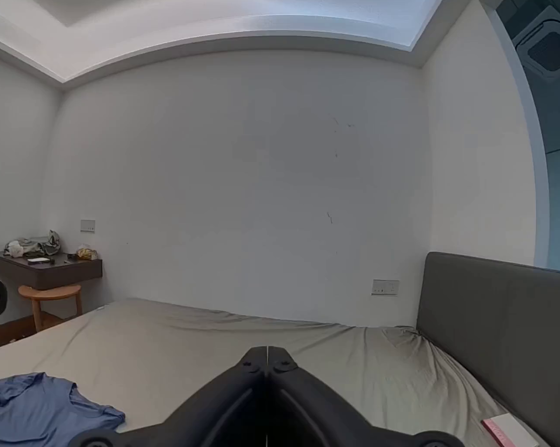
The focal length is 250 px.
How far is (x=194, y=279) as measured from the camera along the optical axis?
1496 millimetres

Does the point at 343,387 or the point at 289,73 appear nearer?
the point at 343,387

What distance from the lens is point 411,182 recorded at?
4.697 feet

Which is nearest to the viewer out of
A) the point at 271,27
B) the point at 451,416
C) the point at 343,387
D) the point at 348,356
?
the point at 451,416

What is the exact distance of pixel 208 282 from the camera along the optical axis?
1.49m

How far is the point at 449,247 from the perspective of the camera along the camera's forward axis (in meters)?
1.18

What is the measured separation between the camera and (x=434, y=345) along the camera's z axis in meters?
1.07

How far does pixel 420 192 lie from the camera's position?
1424mm

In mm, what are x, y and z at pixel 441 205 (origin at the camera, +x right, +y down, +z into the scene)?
(987, -132, 1315)

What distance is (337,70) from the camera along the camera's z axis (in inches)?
58.82

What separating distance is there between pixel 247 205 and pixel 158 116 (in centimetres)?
96.8

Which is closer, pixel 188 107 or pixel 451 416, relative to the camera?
pixel 451 416

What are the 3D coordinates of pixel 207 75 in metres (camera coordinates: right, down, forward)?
(-0.514, -1.094, 1.561)

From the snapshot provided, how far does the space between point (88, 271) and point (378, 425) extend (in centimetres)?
190.4

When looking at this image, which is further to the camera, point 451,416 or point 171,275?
point 171,275

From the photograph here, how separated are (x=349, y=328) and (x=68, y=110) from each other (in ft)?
10.01

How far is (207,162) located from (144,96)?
851 mm

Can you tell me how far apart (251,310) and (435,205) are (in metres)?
1.35

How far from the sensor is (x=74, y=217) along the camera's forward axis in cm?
159.4

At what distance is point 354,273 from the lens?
1430mm

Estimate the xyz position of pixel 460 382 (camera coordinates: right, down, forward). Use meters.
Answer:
(0.742, 0.616, 0.679)

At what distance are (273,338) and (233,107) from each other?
143.9 cm

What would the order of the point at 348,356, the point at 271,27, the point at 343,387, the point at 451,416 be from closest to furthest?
1. the point at 451,416
2. the point at 343,387
3. the point at 348,356
4. the point at 271,27
